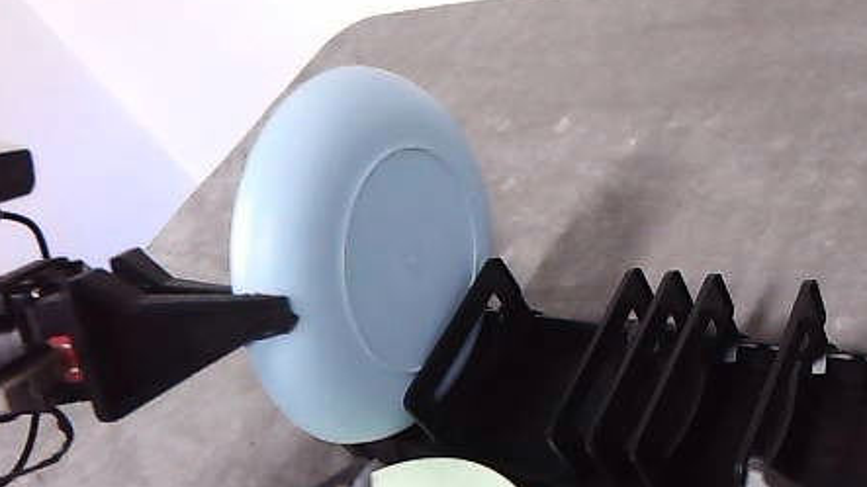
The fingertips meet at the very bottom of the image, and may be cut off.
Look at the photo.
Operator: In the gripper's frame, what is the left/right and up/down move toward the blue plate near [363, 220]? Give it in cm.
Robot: 9.2 to the left / 3.7 down
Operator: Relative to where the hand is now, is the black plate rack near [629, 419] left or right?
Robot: right
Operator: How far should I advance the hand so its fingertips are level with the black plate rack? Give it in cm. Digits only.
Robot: 24.6
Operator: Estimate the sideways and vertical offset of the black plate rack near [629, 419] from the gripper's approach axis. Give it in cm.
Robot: 3.3 to the right / 12.0 down
